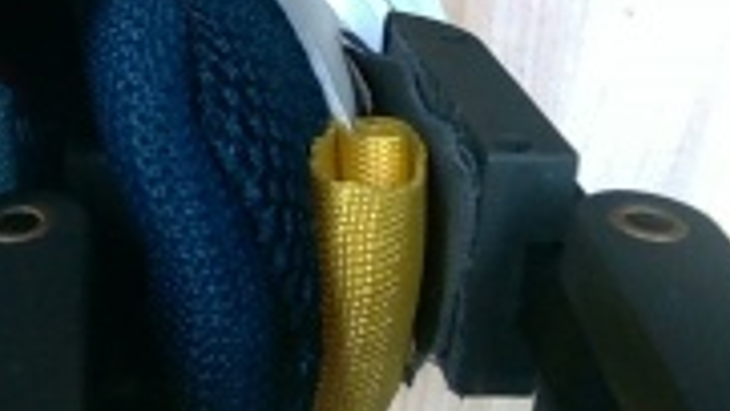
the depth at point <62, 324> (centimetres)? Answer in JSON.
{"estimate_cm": 6}
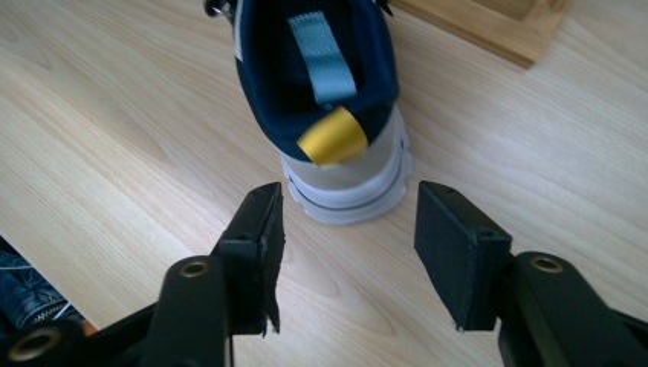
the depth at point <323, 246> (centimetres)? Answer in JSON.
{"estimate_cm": 21}
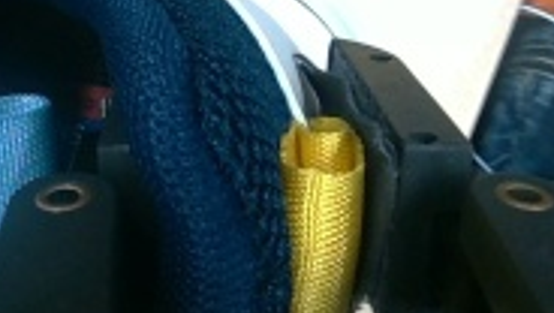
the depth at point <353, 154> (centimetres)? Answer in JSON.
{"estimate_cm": 9}
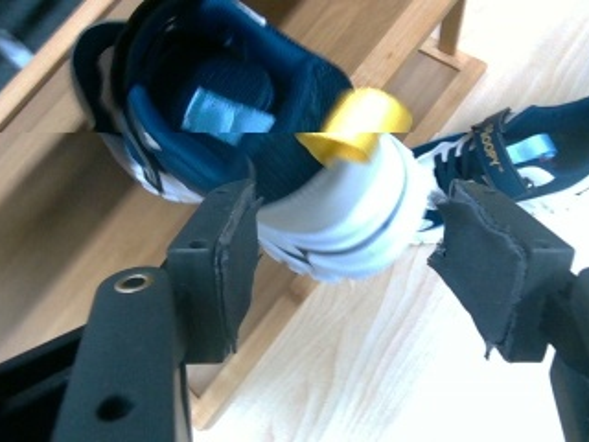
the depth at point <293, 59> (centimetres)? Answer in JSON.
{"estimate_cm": 17}
